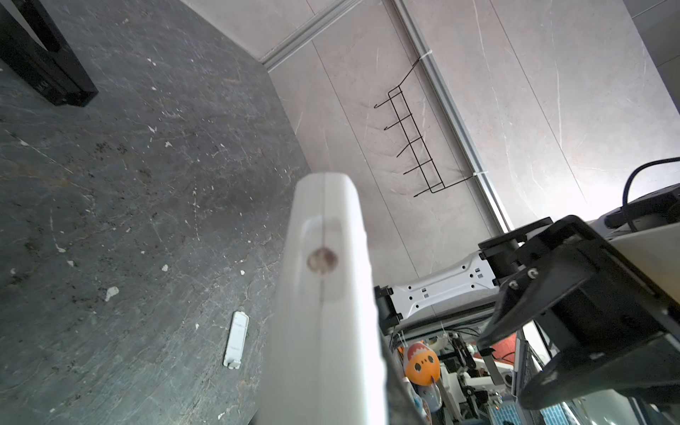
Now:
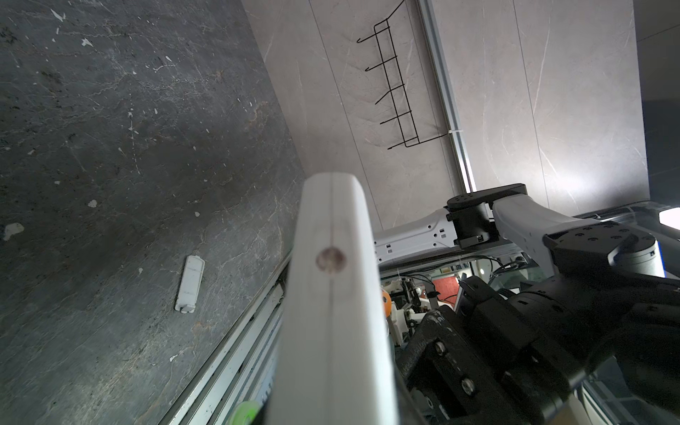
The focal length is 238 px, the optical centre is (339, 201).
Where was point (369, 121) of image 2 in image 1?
[393, 172]
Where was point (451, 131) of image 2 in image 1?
[475, 173]
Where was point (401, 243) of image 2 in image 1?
[436, 286]
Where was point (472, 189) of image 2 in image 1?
[509, 228]
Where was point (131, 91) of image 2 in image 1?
[195, 175]
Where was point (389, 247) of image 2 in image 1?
[425, 291]
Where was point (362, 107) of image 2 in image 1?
[385, 161]
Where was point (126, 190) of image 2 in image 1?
[189, 255]
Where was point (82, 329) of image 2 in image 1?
[151, 381]
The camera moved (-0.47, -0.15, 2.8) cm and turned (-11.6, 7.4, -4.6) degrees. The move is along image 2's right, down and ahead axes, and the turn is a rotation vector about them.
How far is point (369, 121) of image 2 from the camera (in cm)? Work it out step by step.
Same point in image 1: (393, 172)
Lens distortion: small
With the camera's turn undone = (393, 172) rotated by (11.6, -7.4, 4.6) degrees = (367, 126)
Disparity in y = 126 - 121 = 5 px, too small to triangulate
Depth by eye ≈ 75.6 cm
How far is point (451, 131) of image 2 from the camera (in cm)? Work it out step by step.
Same point in image 1: (475, 173)
Lens distortion: small
With the camera's turn undone = (475, 173) rotated by (11.6, -7.4, 4.6) degrees = (445, 135)
Disparity in x = 445 - 451 = -6 px, too small to triangulate
Depth by eye ≈ 70.3 cm
